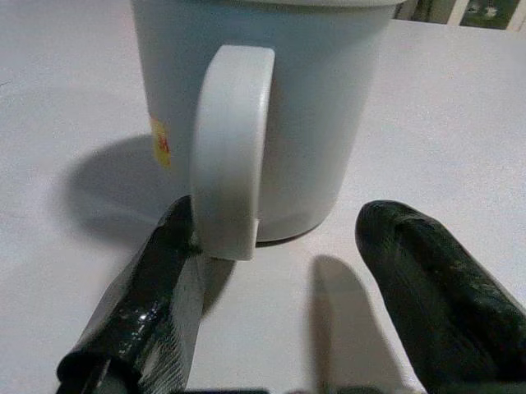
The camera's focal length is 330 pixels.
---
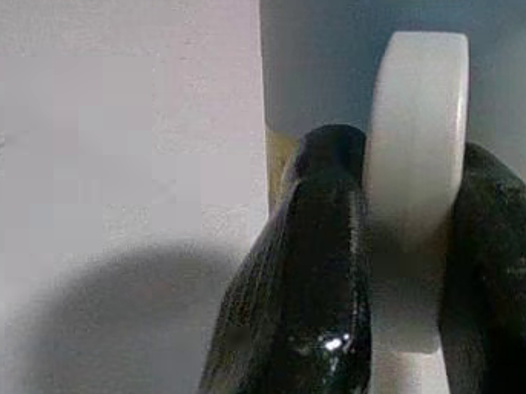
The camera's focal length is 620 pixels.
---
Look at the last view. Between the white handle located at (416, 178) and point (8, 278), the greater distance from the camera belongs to point (8, 278).
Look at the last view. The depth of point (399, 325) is 8 centimetres.
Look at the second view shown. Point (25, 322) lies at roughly 20 centimetres from the camera.
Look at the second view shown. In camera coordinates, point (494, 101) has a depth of 10 centimetres.
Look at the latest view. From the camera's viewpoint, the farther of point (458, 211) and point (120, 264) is point (120, 264).
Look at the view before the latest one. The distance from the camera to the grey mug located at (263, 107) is 6 centimetres.
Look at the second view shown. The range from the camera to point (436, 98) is 8 centimetres.
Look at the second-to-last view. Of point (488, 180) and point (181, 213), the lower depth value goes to point (181, 213).
